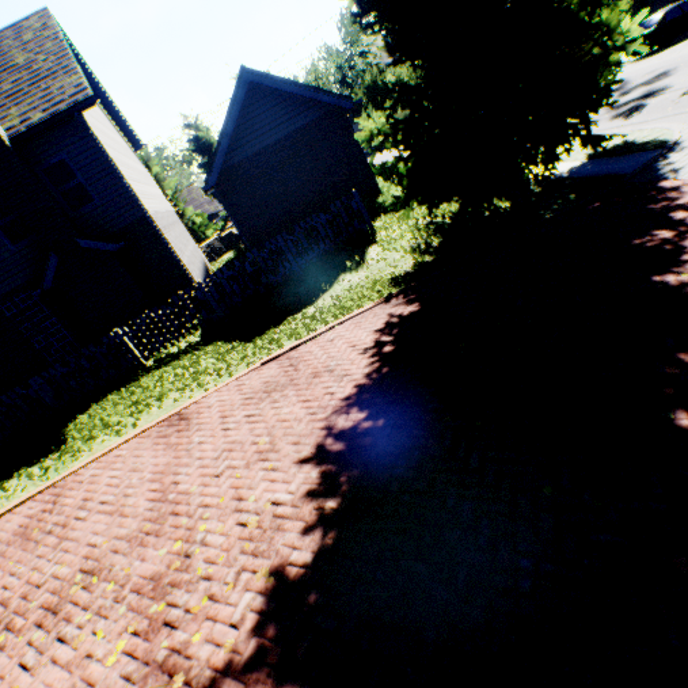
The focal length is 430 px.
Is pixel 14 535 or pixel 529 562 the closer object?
pixel 529 562

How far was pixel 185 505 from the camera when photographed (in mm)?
5906

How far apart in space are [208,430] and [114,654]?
3679 millimetres

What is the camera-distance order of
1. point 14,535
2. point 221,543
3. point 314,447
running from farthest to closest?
point 14,535
point 314,447
point 221,543

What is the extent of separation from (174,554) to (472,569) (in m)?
3.52

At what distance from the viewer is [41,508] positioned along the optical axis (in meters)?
7.84

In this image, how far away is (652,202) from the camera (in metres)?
9.02

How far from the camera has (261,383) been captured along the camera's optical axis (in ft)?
27.7

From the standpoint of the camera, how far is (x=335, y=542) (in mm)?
4289

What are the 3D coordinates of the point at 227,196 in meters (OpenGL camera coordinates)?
(-4.00, 5.04, -14.78)

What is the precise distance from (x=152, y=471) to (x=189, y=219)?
3582cm

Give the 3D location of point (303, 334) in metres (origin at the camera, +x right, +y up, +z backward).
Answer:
(-0.96, 0.21, -10.04)

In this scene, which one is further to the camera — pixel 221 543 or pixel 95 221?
pixel 95 221

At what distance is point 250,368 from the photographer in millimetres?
9264

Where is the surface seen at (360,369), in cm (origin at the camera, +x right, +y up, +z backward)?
(26, -44, -730)

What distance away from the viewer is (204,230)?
38.3 meters

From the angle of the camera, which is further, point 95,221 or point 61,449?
point 95,221

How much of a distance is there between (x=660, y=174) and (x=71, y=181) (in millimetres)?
16551

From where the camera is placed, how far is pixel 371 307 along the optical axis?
31.6 feet

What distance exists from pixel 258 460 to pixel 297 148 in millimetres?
12209

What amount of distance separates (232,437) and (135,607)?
271 cm

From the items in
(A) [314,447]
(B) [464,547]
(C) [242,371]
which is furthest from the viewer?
(C) [242,371]

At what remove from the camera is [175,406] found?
9.28 meters
